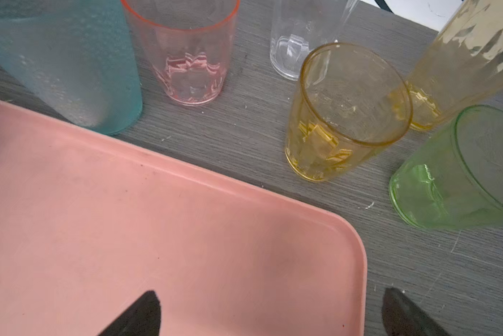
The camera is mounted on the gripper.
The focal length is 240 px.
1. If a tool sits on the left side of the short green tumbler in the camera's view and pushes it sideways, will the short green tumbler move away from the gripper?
yes
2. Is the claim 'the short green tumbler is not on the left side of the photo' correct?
yes
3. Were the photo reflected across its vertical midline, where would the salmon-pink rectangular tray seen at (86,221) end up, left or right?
right
